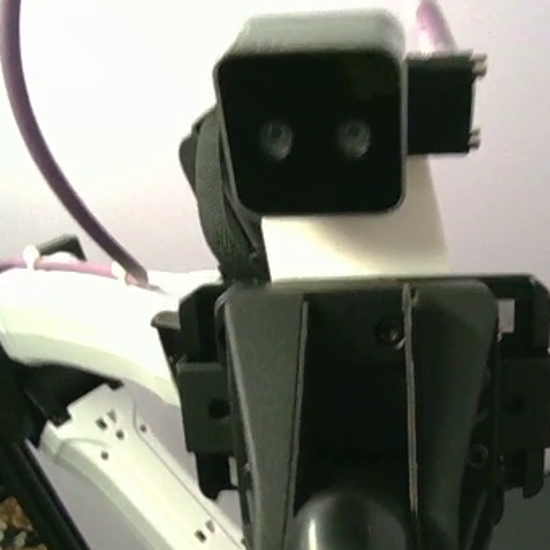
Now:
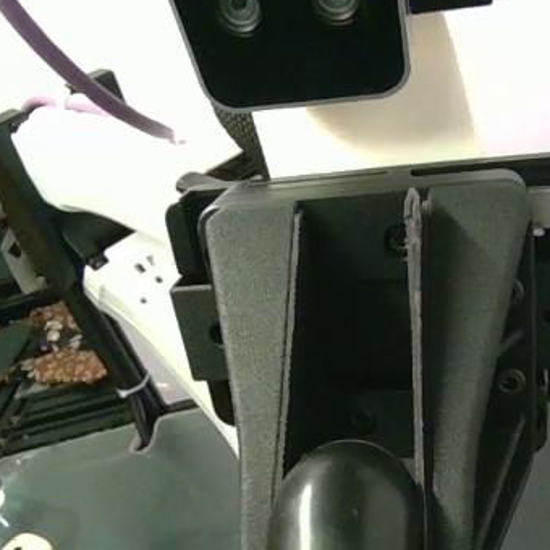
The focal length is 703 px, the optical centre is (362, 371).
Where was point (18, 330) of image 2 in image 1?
out of view
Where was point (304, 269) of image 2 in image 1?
moved
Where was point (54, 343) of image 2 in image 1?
out of view
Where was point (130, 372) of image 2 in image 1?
out of view
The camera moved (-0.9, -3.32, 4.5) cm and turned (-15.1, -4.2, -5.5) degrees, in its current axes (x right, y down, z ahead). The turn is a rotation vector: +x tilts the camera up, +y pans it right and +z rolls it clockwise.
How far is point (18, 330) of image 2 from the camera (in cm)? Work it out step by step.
Match in image 1: out of view, so can't triangulate
Depth by eye ≈ 117.5 cm
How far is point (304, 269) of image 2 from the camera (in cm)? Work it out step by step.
Match in image 1: it moved, so can't triangulate
Depth by eye ≈ 14.4 cm
